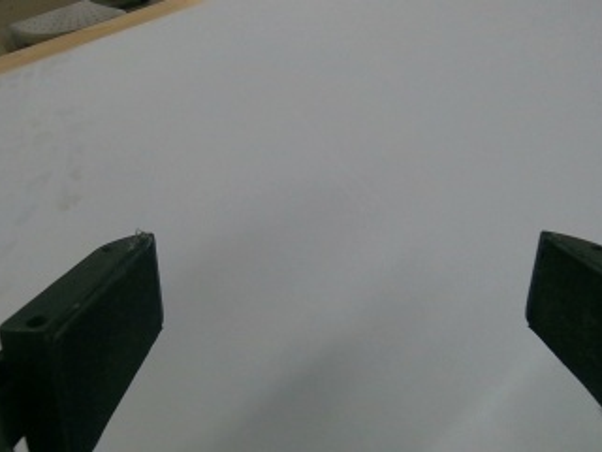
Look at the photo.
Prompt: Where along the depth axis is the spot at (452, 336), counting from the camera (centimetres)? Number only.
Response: 15.3

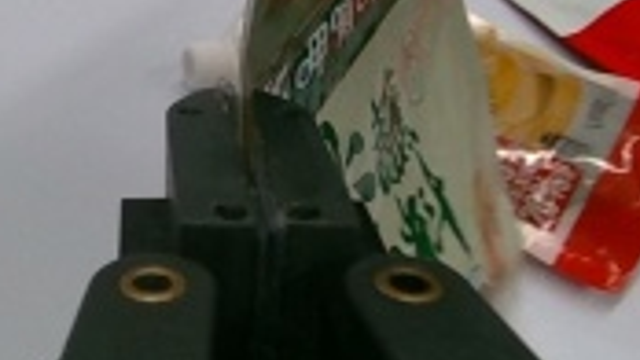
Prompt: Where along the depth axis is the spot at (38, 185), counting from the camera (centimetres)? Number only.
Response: 26.5

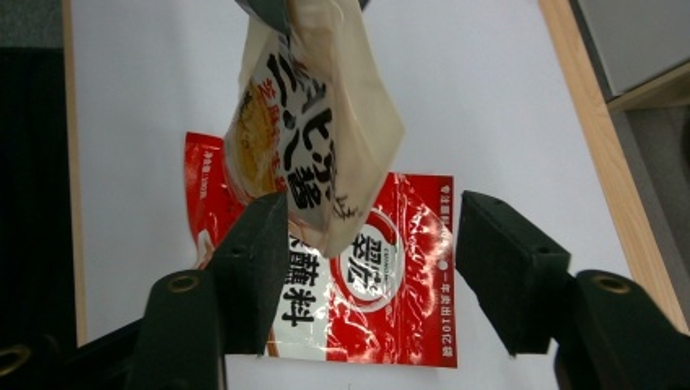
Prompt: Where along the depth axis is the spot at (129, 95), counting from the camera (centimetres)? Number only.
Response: 27.0

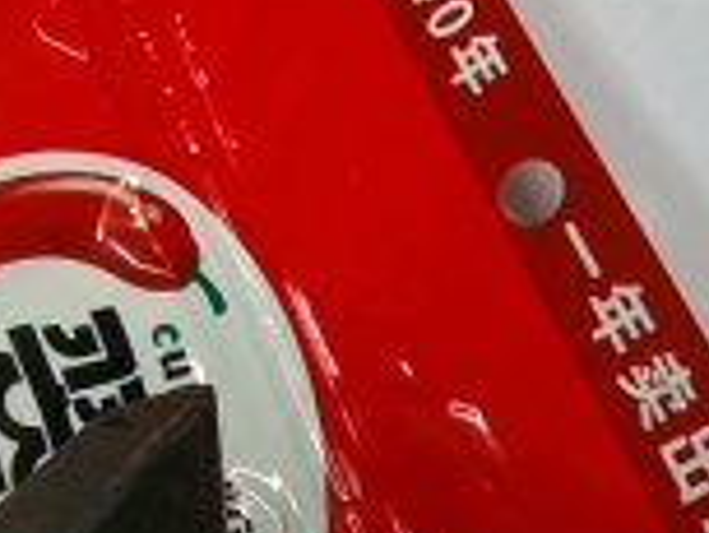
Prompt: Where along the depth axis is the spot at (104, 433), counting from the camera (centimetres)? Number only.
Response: 8.6

